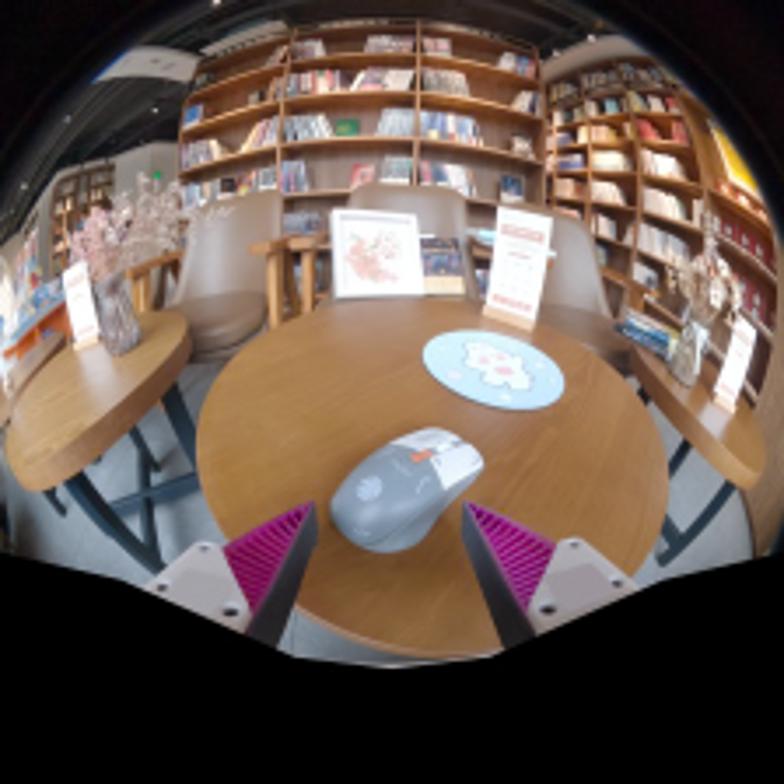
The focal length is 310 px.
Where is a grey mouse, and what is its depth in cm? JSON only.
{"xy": [390, 502], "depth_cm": 18.3}
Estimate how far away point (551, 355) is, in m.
0.441
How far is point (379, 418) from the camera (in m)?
0.300
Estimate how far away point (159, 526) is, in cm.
62.3
